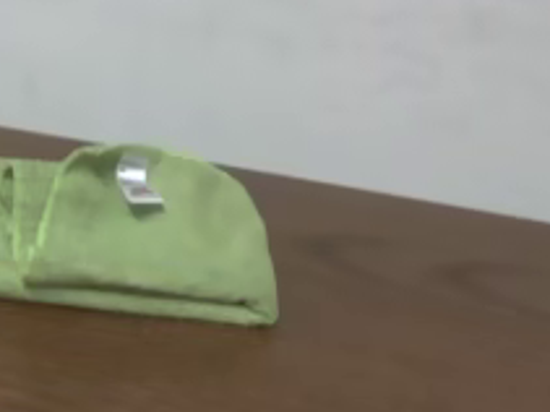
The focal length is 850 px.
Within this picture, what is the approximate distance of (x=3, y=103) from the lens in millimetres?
673

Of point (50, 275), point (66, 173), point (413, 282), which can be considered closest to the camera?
point (50, 275)

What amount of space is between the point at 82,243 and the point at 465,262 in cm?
24.3

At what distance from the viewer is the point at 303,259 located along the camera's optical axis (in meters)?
0.524

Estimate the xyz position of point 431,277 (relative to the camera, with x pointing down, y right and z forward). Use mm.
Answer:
(43, 89, 527)

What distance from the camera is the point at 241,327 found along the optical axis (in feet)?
1.470

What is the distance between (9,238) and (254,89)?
26.3cm

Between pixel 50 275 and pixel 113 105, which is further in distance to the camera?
pixel 113 105

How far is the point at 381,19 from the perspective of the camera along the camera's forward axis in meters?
0.619

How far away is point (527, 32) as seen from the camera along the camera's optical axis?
61.2cm

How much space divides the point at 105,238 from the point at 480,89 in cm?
30.9

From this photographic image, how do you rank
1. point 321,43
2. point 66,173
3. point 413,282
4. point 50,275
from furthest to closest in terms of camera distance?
point 321,43 > point 413,282 > point 66,173 > point 50,275

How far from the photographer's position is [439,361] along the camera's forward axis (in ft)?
1.468

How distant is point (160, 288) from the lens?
435 mm

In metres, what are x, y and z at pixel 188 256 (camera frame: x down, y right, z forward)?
(0.027, -0.047, 0.454)

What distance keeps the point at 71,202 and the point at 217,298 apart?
9.5 cm

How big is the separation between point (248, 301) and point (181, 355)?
50 mm

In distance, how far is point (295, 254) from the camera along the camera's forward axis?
52.9 cm

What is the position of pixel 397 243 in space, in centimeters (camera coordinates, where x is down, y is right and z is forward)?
(2.5, 7.4, 56.0)

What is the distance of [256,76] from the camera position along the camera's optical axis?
0.644 m

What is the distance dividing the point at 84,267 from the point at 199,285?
0.198ft

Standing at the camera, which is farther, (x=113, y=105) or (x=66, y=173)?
(x=113, y=105)
